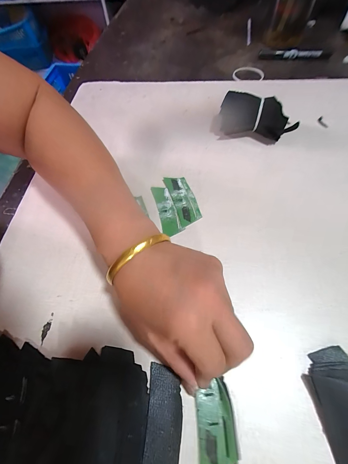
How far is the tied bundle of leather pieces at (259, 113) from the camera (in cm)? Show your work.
Opposite edges: (219, 112), (299, 122)
Real size parallel to the image plane ~ 11.3 cm
Size in pixels = sqrt((299 - 219)**2 + (122 - 112)**2) = 81 px
Focal length ~ 230 px
Depth = focal length * real size / size in pixels = 230 * 11.3 / 81 = 32.1 cm
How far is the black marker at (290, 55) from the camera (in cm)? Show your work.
Opposite edges: (258, 54), (332, 54)
Real size parallel to the image plane ~ 14.1 cm
Size in pixels = 332 - 258 = 74 px
Depth = focal length * real size / size in pixels = 230 * 14.1 / 74 = 43.8 cm
